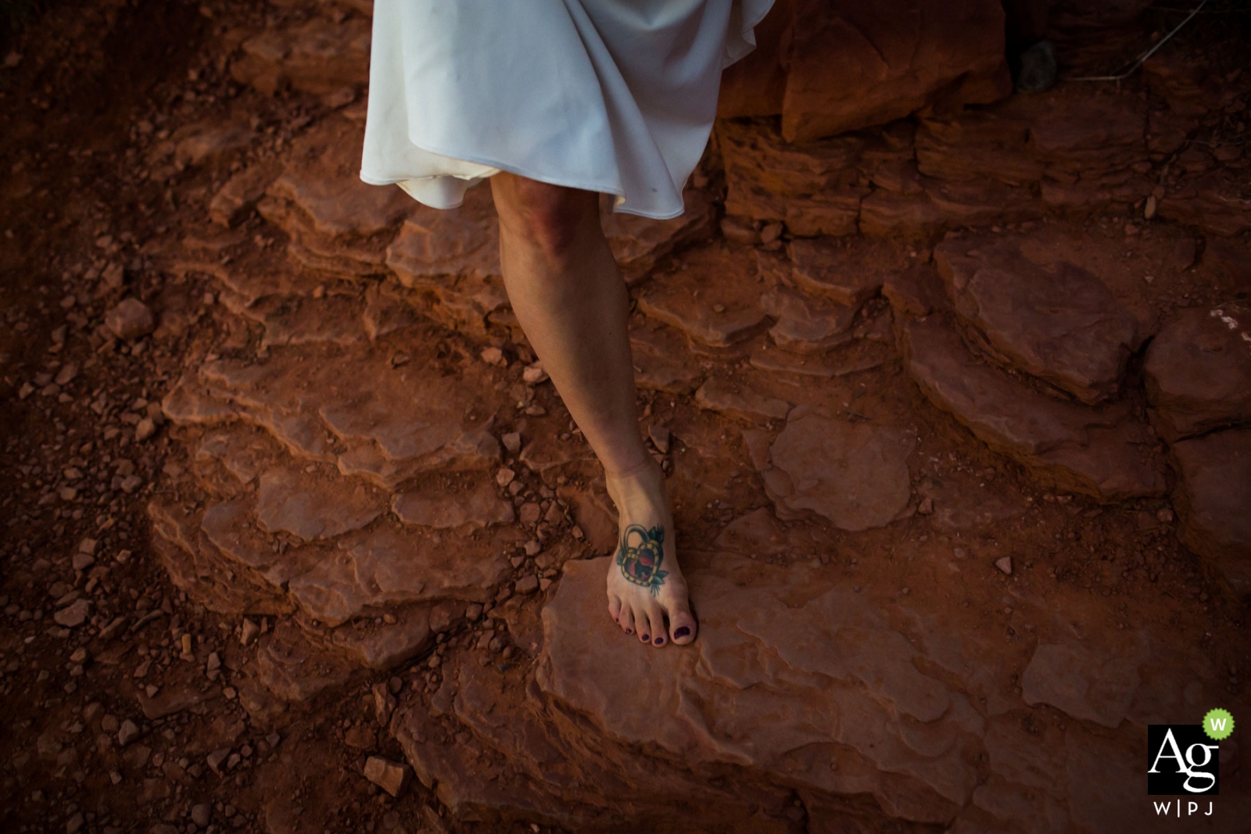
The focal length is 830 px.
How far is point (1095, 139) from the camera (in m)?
2.121
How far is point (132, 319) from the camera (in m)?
2.541
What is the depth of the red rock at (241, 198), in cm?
272.5
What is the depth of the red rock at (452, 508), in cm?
206.2
